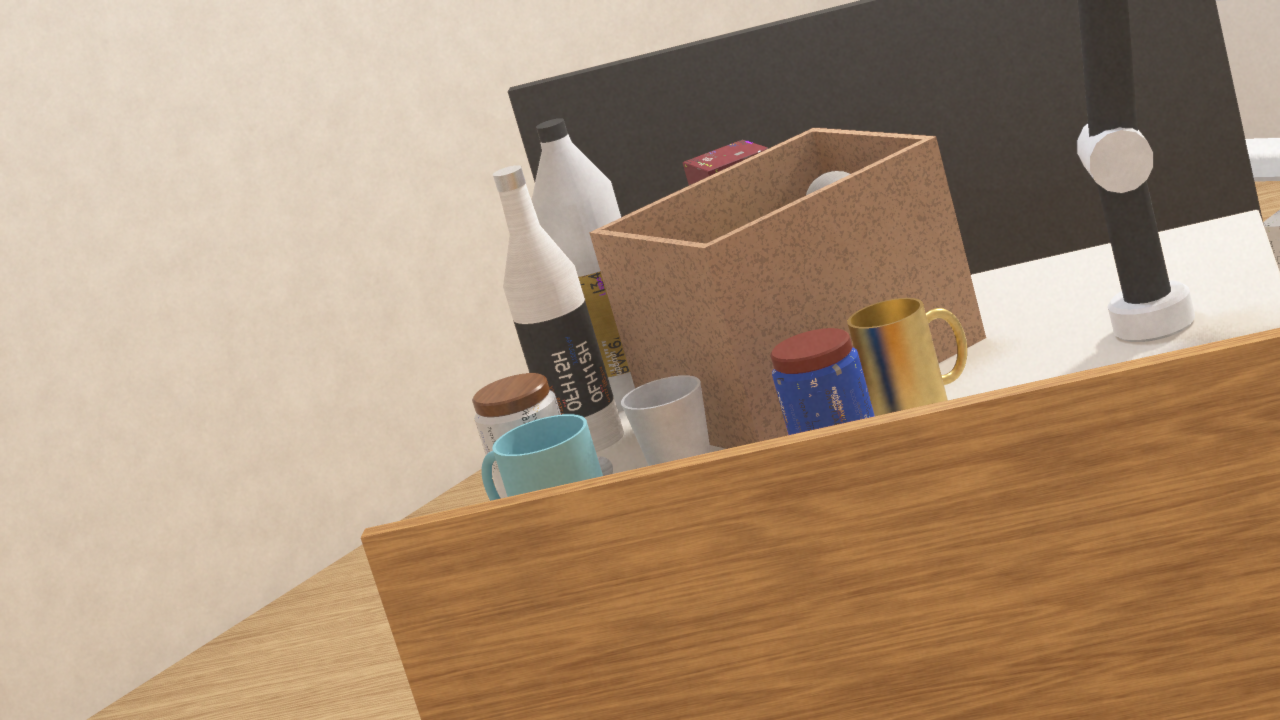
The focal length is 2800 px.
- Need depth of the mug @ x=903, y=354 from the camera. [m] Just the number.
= 2.65
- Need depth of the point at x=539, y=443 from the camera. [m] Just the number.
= 2.68
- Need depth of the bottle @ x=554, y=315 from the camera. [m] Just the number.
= 2.82
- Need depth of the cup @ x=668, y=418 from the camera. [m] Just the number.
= 2.67
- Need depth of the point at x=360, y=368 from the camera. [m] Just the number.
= 5.53
